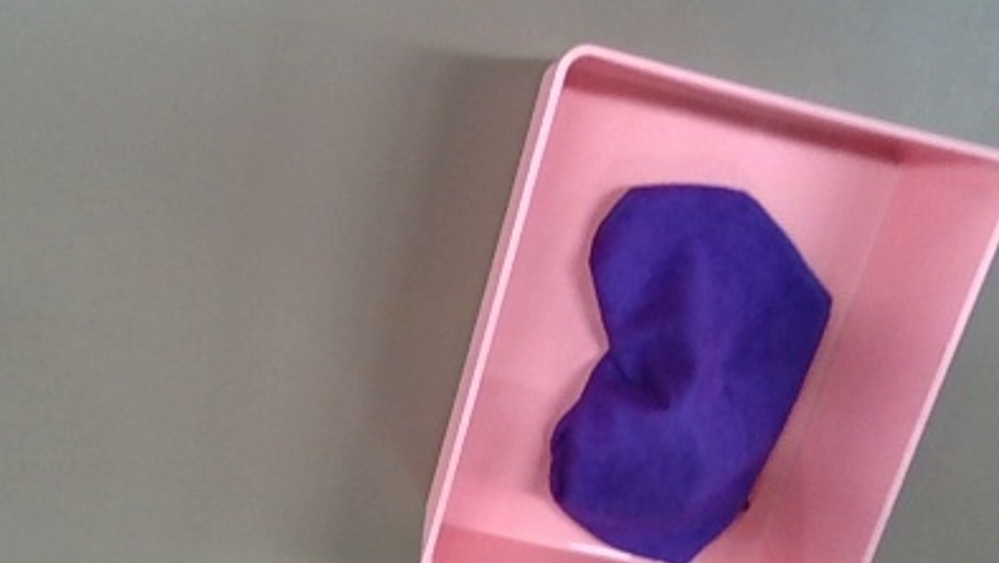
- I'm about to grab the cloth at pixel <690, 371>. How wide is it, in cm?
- It measures about 12.1 centimeters.
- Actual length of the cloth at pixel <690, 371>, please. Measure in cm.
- Approximately 23.5 centimeters.
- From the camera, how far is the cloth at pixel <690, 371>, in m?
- About 0.570 meters.
